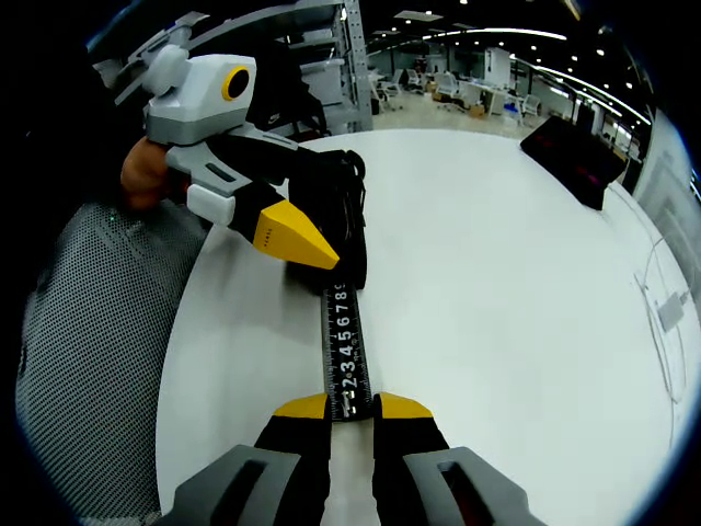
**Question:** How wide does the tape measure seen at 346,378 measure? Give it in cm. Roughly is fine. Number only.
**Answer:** 2

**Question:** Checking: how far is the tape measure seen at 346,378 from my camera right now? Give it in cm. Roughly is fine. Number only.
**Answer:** 11

